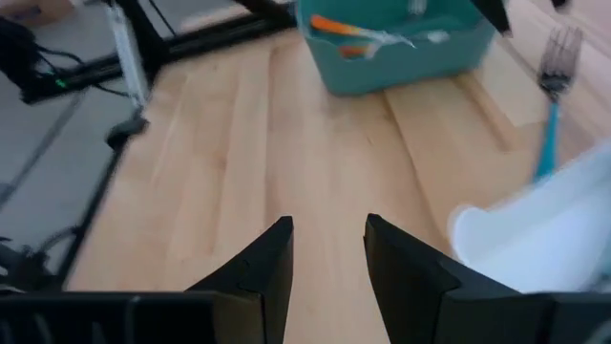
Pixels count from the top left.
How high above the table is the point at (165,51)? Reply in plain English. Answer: Its height is 19 mm.
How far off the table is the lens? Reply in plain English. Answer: The camera is at 221 mm.
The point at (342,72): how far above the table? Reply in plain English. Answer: Its height is 37 mm.
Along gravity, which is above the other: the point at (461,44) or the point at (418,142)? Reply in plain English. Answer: It's the point at (461,44).
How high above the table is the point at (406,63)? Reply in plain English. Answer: Its height is 30 mm.
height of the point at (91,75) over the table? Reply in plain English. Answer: Its height is 17 mm.
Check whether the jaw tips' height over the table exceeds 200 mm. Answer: no
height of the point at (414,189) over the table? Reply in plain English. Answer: It's 0 mm up.
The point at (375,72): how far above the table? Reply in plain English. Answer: It's 28 mm up.
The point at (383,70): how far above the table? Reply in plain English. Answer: It's 28 mm up.
